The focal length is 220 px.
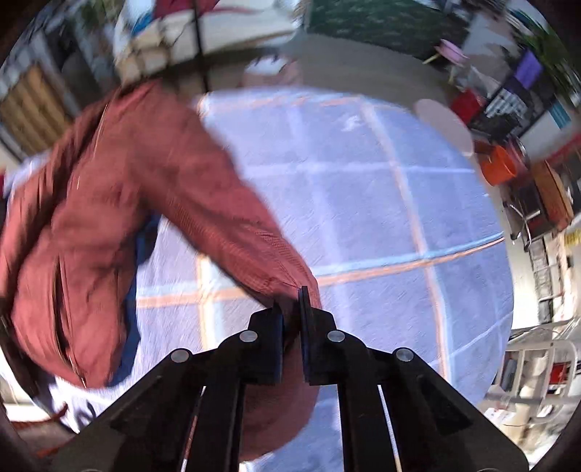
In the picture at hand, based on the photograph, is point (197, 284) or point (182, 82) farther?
point (182, 82)

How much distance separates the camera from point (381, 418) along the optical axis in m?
0.04

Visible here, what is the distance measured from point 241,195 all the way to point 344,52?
6.581ft

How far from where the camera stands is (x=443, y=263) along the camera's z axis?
0.28m

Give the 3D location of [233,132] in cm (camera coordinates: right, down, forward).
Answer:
(-8.7, -16.9, 31.9)

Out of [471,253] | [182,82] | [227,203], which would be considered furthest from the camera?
[182,82]

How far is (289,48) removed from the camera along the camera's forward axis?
130.5 centimetres

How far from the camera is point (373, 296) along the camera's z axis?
0.26m

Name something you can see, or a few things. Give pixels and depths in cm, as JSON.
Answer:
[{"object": "bedsheet", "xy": [362, 203], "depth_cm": 29.7}]

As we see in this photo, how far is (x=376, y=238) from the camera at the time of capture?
0.928ft

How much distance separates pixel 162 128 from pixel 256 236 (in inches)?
8.27

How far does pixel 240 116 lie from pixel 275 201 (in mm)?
177

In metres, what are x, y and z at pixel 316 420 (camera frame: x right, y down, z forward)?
(0.033, 0.218, 0.201)

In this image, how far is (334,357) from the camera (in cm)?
7.0

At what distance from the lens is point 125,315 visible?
0.719ft

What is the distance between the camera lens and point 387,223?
29.1 centimetres

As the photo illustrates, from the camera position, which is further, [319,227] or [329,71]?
[329,71]

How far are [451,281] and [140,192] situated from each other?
1.471 feet
